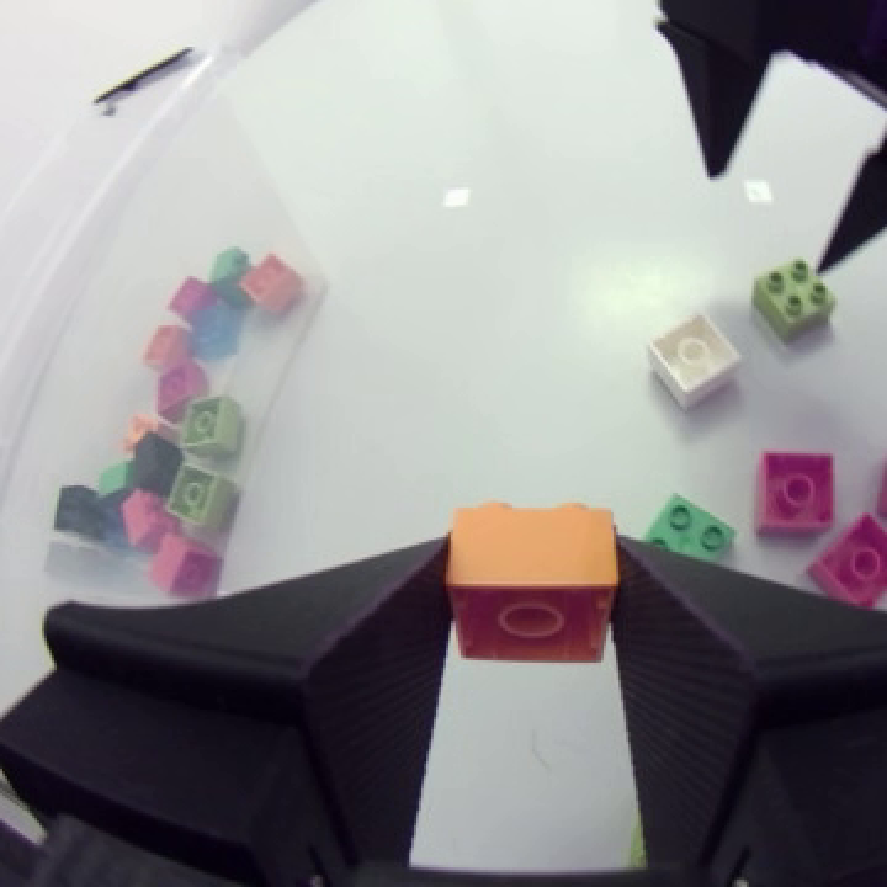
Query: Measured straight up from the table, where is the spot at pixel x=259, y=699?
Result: 0.21 metres
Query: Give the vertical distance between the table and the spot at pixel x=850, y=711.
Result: 0.19 metres
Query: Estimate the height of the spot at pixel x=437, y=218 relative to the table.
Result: 0.00 metres
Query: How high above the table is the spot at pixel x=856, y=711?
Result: 0.19 metres
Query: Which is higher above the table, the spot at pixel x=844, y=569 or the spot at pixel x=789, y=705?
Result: the spot at pixel x=789, y=705
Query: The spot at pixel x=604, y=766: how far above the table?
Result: 0.00 metres
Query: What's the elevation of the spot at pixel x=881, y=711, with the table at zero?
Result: 0.19 metres
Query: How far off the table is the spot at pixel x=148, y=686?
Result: 0.21 metres
